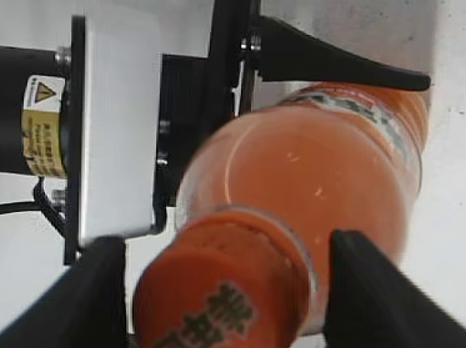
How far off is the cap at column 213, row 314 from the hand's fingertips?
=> around 2 centimetres
